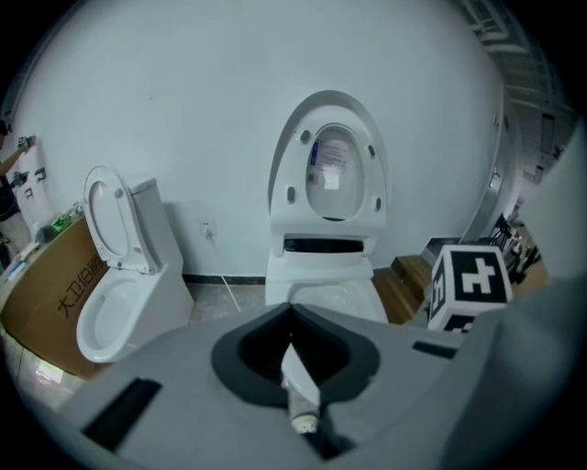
The camera depth at pixel 354,303 is 49.5 cm.
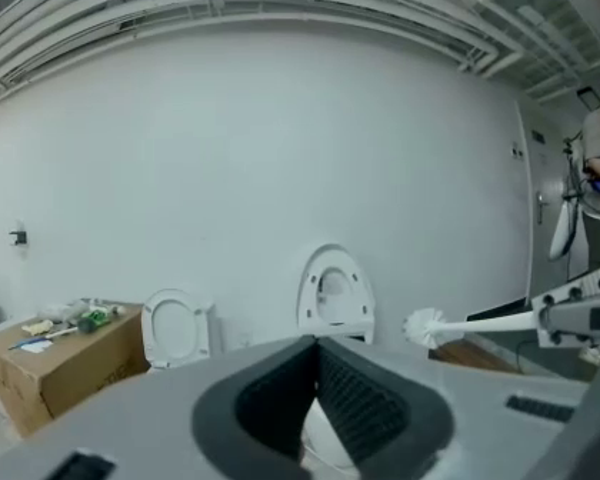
The camera depth at the toilet at 335,292 is 117.4 cm.
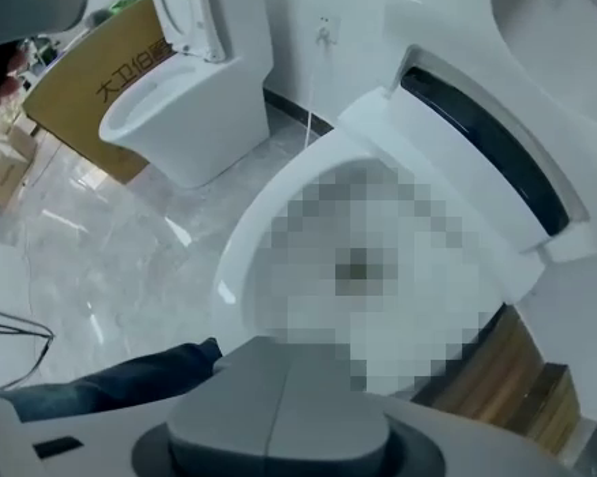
The camera depth at the bowl at 270,207 is 31.1 cm.
